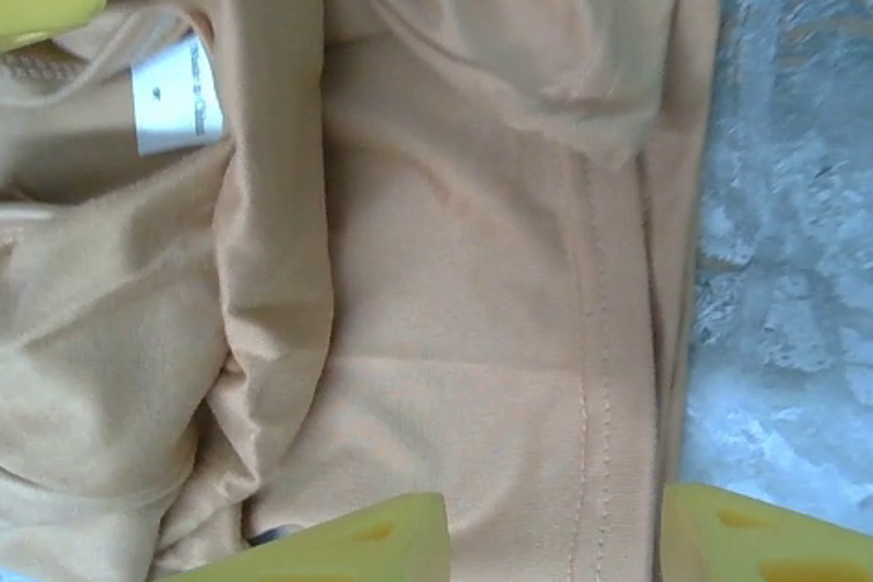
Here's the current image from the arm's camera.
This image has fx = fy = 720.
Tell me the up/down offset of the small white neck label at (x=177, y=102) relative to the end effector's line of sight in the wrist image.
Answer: up 3.2 centimeters
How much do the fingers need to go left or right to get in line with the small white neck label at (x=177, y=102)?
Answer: left 8.6 centimeters
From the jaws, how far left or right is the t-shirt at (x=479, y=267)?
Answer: left 1.6 centimeters
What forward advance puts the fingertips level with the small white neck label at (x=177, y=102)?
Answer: about 9.5 centimeters
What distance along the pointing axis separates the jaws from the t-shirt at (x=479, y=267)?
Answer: about 8.0 centimeters
